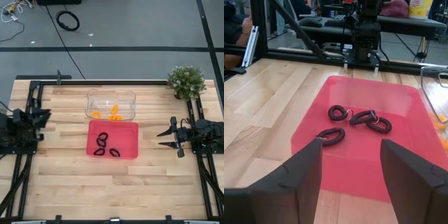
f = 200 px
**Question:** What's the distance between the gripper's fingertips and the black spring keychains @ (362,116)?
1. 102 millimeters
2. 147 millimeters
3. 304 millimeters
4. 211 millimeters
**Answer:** 3.

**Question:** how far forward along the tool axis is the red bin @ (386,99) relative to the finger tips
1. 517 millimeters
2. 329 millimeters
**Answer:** 2.

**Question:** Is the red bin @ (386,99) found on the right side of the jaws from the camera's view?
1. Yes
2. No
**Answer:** 1.

